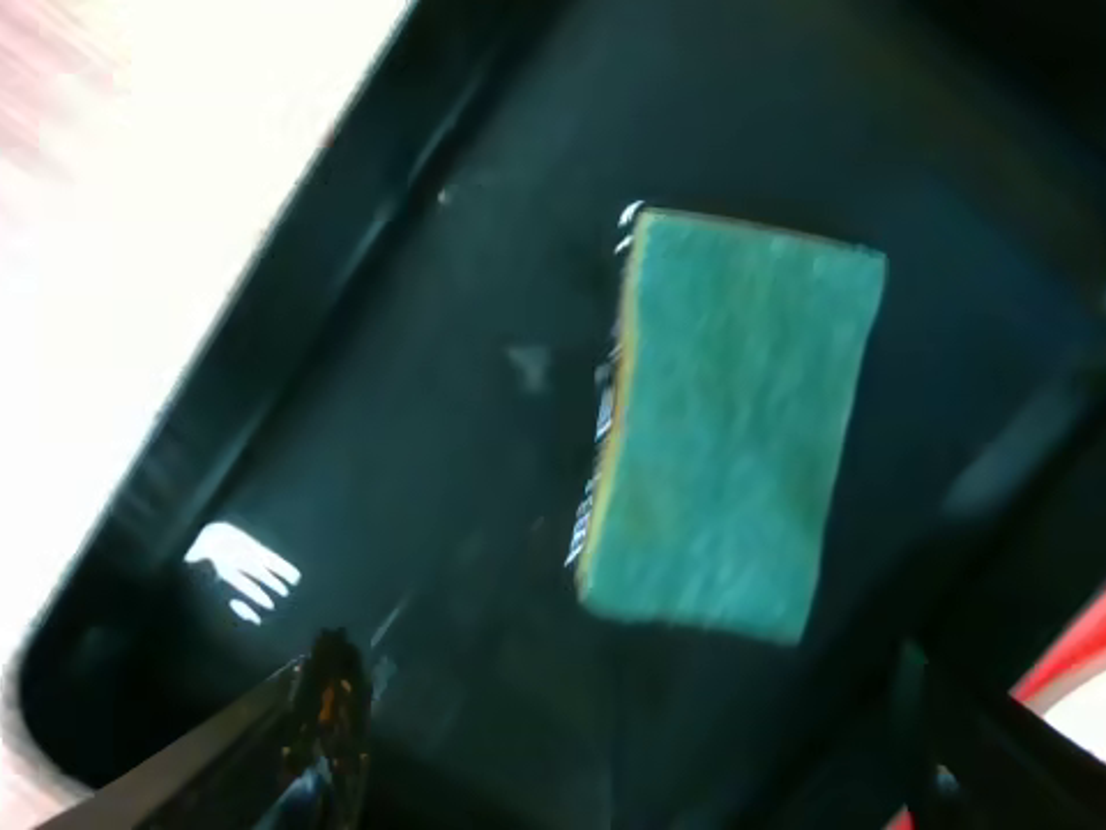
**Question:** Tell me if the sponge at [733, 427] is wider than 2cm.
**Answer:** Yes.

**Question:** Before I go further, how long is the sponge at [733, 427]? Reply in plain English.
**Answer:** 9.0cm end to end.

